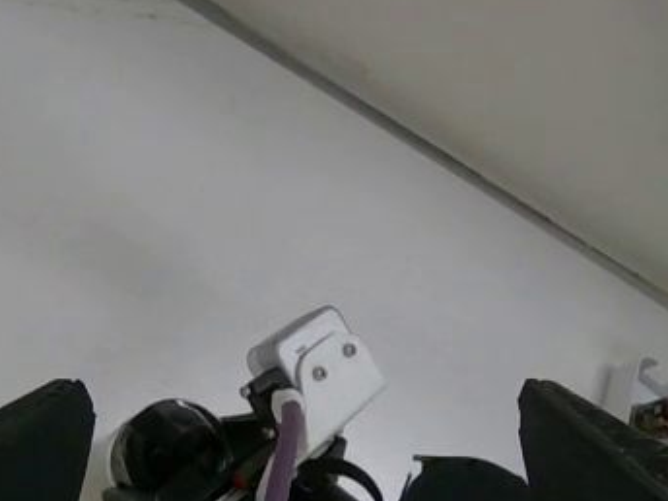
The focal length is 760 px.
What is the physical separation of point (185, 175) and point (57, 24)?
154 millimetres

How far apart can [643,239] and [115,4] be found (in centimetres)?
54.9

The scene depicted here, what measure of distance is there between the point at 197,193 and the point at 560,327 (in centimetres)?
36.9

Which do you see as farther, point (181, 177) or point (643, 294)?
point (643, 294)

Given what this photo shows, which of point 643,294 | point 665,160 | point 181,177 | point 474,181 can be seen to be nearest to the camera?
point 181,177

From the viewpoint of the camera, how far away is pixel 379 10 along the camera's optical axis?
0.646 metres

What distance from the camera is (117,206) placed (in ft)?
1.860

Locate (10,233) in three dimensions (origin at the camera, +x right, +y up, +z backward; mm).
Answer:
(-222, 11, -521)

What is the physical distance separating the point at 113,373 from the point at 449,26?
1.259ft

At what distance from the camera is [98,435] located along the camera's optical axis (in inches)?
19.44

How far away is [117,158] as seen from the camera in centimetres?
58.4

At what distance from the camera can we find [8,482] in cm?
10.9

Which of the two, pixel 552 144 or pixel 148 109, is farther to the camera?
pixel 552 144

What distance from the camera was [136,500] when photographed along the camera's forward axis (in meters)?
0.373

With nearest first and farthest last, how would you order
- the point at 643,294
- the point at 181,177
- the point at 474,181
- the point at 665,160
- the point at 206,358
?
1. the point at 206,358
2. the point at 181,177
3. the point at 665,160
4. the point at 474,181
5. the point at 643,294

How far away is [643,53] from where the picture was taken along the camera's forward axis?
0.605 metres

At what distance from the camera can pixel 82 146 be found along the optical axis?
0.574 metres

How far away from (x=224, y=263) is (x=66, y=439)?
458 millimetres

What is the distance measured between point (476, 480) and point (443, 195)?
46.7cm

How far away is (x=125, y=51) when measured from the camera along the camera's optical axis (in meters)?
0.626

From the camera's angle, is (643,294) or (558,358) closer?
(558,358)

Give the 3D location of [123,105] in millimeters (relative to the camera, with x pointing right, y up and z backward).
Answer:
(-165, 112, -604)

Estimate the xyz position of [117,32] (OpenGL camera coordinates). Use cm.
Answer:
(-17.5, 17.6, -62.9)
